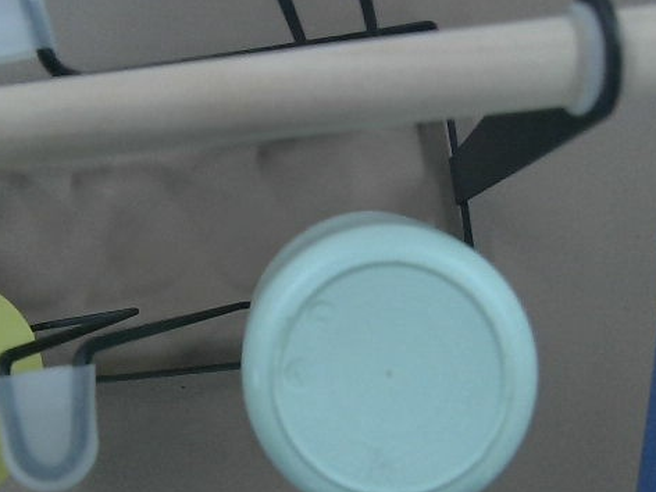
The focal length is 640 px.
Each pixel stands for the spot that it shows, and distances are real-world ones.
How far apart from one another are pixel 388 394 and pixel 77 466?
0.068 metres

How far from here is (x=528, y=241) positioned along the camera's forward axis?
280 mm

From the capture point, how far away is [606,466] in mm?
277

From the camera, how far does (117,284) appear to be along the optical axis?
28.6 cm

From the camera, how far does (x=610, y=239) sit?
0.279 m

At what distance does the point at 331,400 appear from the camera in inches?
4.75

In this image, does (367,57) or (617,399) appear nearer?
(367,57)

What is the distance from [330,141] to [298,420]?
0.182 metres

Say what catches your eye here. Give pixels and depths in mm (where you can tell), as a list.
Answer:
- green cup (388,364): 122 mm
- black wire rack (514,149)
- wooden rod (267,78): 103 mm

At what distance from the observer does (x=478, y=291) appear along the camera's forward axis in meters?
0.122

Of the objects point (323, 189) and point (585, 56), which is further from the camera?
point (323, 189)

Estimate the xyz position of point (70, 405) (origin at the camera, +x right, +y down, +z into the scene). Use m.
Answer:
(-0.054, 0.033, 0.131)

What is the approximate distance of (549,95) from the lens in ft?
0.343

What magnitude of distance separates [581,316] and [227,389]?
156 millimetres

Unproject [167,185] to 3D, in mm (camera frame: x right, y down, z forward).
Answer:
(-72, -27, 286)

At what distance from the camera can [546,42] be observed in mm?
102

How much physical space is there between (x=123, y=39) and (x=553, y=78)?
0.238 meters
